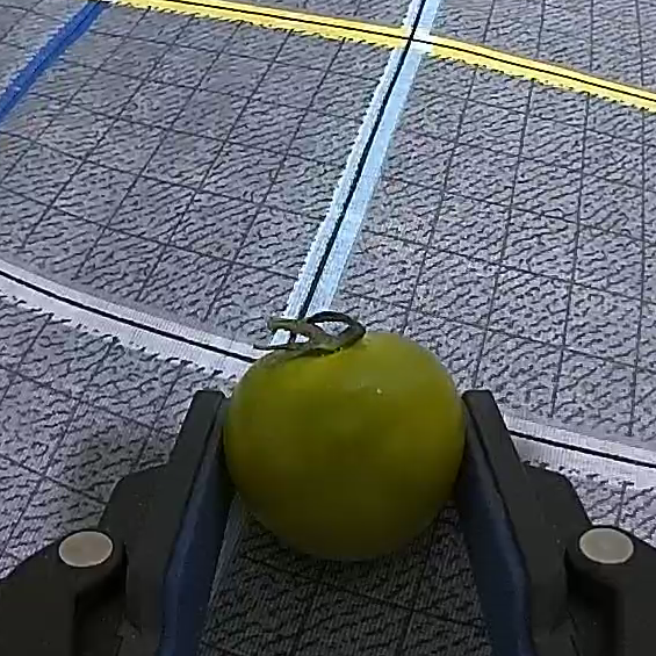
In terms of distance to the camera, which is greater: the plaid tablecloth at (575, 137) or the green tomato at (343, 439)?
The plaid tablecloth
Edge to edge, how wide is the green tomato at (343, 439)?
3.6 cm
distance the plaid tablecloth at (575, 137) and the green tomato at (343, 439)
11.4 cm
